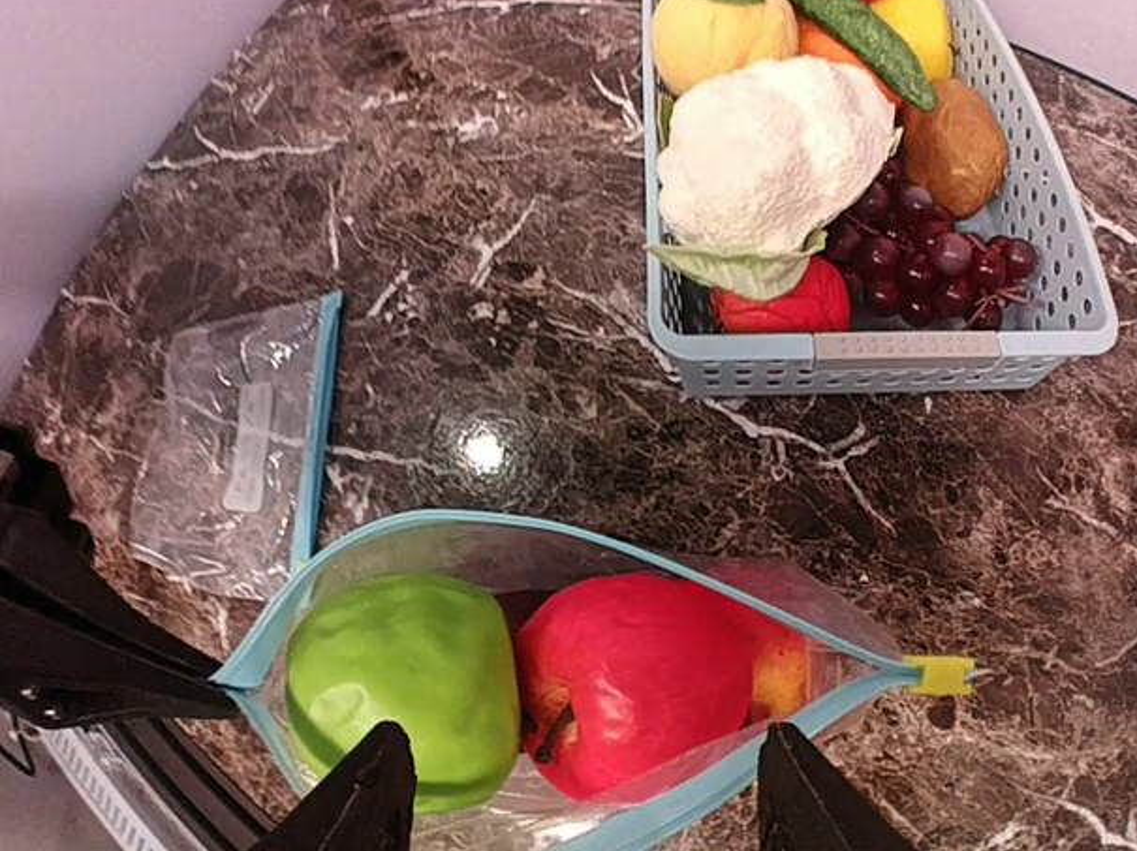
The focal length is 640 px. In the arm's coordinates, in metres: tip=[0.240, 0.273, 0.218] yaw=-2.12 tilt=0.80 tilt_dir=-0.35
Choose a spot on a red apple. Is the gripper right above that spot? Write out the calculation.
Red apple: at (632, 665)
Where the gripper would land: (641, 713)
Offset right in the picture ≈ -0.003 m
Offset up in the picture ≈ 0.014 m
Picture right, in the arm's axes = (cos(yaw), sin(yaw)) = (cos(-2.12), sin(-2.12)) = (-0.522, -0.853)
Picture up, in the arm's axes = (-sin(yaw), cos(yaw)) = (0.853, -0.522)
Move = offset right * picture right + offset up * picture up = -0.003 * (-0.522, -0.853) + 0.014 * (0.853, -0.522) = (0.014, -0.005) m
Target = tip + move = (0.240, 0.273) + (0.014, -0.005) = (0.254, 0.268) m
Distance to move = sqrt(0.014^2 + (-0.005)^2) = 0.015 m
Lined up (within 0.02 m)? 0.015 < 0.02, so yes
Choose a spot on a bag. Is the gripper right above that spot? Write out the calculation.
Bag: at (632, 814)
Where the gripper would land: (641, 713)
Offset right in the picture ≈ 0.001 m
Offset up in the picture ≈ -0.021 m
Picture right, in the arm's axes = (cos(yaw), sin(yaw)) = (cos(-2.12), sin(-2.12)) = (-0.522, -0.853)
Picture up, in the arm's axes = (-sin(yaw), cos(yaw)) = (0.853, -0.522)
Move = offset right * picture right + offset up * picture up = 0.001 * (-0.522, -0.853) + (-0.021) * (0.853, -0.522) = (-0.018, 0.010) m
Target = tip + move = (0.240, 0.273) + (-0.018, 0.010) = (0.222, 0.283) m
Distance to move = sqrt((-0.018)^2 + 0.010^2) = 0.021 m
Lined up (within 0.02 m)? 0.021 >= 0.02, so no
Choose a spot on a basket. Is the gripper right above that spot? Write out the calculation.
Basket: at (829, 355)
Where the gripper would land: (641, 713)
Offset right in the picture ≈ 0.071 m
Offset up in the picture ≈ 0.122 m
Picture right, in the arm's axes = (cos(yaw), sin(yaw)) = (cos(-2.12), sin(-2.12)) = (-0.522, -0.853)
Picture up, in the arm's axes = (-sin(yaw), cos(yaw)) = (0.853, -0.522)
Move = offset right * picture right + offset up * picture up = 0.071 * (-0.522, -0.853) + 0.122 * (0.853, -0.522) = (0.067, -0.124) m
Target = tip + move = (0.240, 0.273) + (0.067, -0.124) = (0.307, 0.149) m
Distance to move = sqrt(0.067^2 + (-0.124)^2) = 0.141 m
Lined up (within 0.02 m)? 0.141 >= 0.02, so no
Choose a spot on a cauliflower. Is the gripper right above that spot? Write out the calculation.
Cauliflower: at (778, 143)
Where the gripper would land: (641, 713)
Offset right in the picture ≈ 0.057 m
Offset up in the picture ≈ 0.184 m
Picture right, in the arm's axes = (cos(yaw), sin(yaw)) = (cos(-2.12), sin(-2.12)) = (-0.522, -0.853)
Picture up, in the arm's axes = (-sin(yaw), cos(yaw)) = (0.853, -0.522)
Move = offset right * picture right + offset up * picture up = 0.057 * (-0.522, -0.853) + 0.184 * (0.853, -0.522) = (0.127, -0.145) m
Target = tip + move = (0.240, 0.273) + (0.127, -0.145) = (0.367, 0.128) m
Distance to move = sqrt(0.127^2 + (-0.145)^2) = 0.193 m
Lined up (within 0.02 m)? 0.193 >= 0.02, so no
